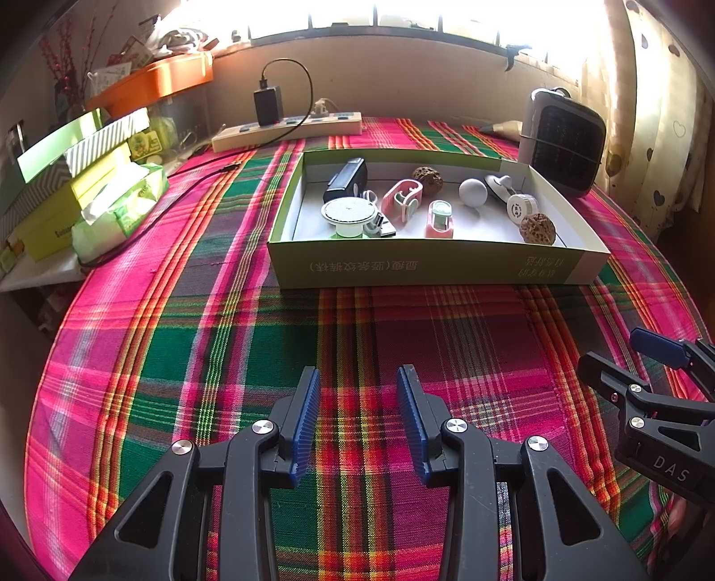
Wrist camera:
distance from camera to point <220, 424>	11.0cm
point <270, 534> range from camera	4.3cm
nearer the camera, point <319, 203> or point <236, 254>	Point <236, 254>
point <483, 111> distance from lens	46.7cm
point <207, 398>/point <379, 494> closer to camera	Point <379, 494>
